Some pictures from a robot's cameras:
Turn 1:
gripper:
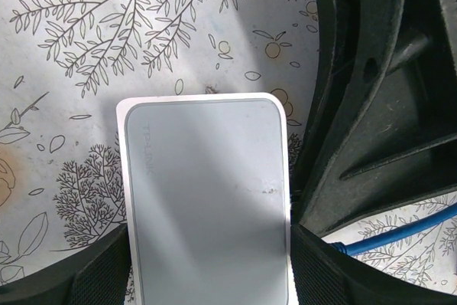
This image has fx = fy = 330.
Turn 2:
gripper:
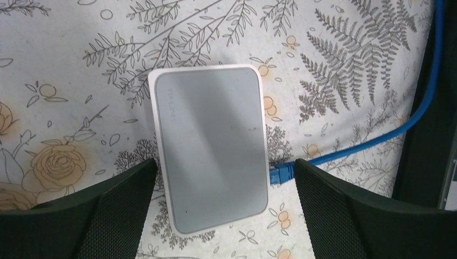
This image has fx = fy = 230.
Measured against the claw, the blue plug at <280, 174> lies right.
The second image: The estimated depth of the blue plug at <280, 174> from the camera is 7 inches.
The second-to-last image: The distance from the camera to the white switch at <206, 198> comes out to 5 inches.
